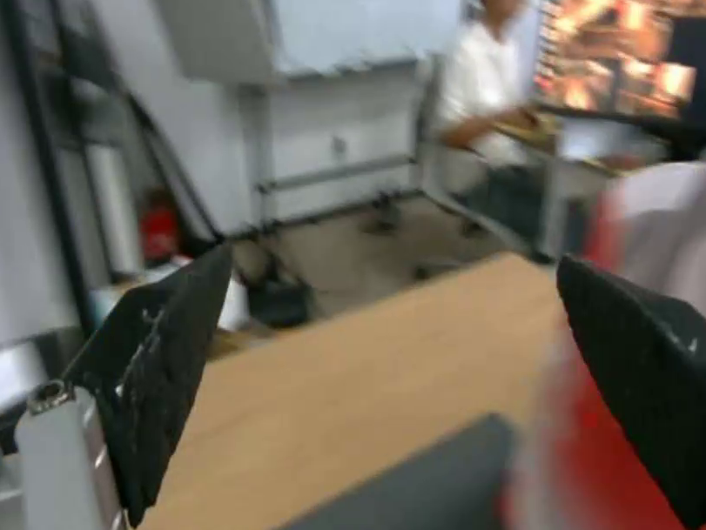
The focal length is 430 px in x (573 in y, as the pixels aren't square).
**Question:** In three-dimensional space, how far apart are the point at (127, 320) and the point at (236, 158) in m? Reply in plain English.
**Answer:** Straight-line distance, the point at (127, 320) to the point at (236, 158): 2.76 m.

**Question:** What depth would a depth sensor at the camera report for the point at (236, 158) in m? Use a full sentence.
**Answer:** In camera coordinates, the point at (236, 158) has a depth of 2.71 m.

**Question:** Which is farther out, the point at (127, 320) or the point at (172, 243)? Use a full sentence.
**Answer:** Comparing how far the point at (127, 320) and the point at (172, 243) are from the camera, the farther is the point at (172, 243).

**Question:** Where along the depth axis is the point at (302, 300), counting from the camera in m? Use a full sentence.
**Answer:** From the lens, the point at (302, 300) is about 2.12 m away.

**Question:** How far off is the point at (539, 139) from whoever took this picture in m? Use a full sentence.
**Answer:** The point at (539, 139) sits 1.49 m from the camera.

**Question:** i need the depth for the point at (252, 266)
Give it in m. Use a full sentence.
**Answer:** The camera is separated from the point at (252, 266) by 2.46 m.

